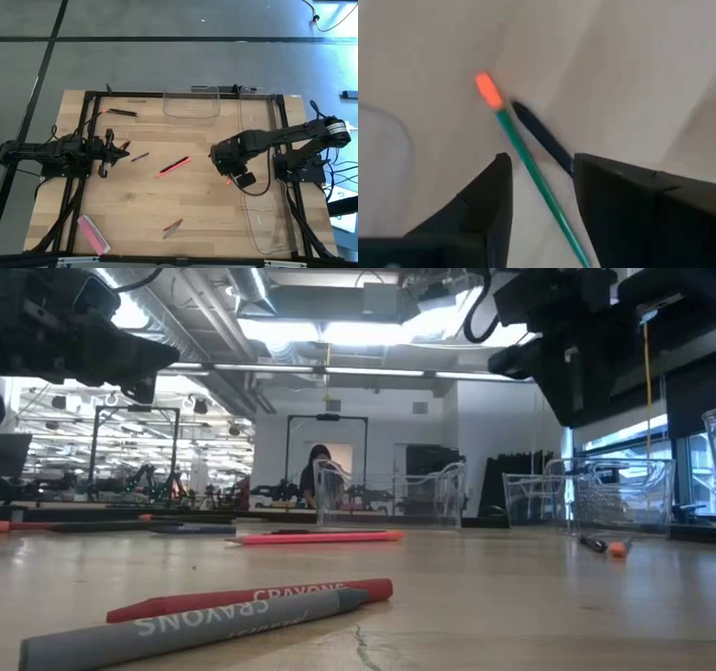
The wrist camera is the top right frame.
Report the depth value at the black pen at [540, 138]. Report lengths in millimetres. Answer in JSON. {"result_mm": 224}
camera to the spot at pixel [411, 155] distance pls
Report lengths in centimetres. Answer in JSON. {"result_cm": 22.9}
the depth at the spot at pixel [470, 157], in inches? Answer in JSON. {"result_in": 9.1}
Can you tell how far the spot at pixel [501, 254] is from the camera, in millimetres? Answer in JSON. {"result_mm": 91}
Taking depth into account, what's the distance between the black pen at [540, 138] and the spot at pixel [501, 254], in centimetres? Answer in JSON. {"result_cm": 13.7}
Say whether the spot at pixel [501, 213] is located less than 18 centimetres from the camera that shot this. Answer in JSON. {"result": true}
